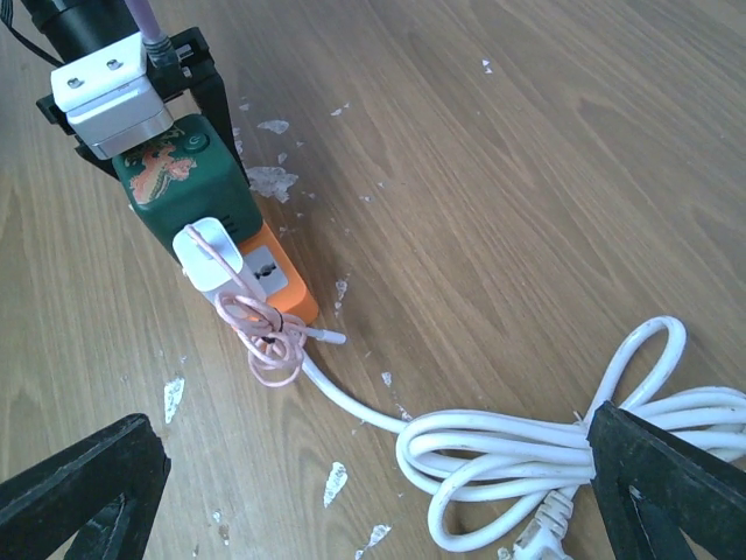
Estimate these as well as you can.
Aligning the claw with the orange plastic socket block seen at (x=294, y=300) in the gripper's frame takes 5 cm left and 5 cm down.
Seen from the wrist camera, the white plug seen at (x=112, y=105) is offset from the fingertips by 12 cm left.
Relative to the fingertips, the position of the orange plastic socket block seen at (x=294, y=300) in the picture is higher.
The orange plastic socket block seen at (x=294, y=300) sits 17 cm from the gripper's fingertips.
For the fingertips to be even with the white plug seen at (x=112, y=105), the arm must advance 15 cm.
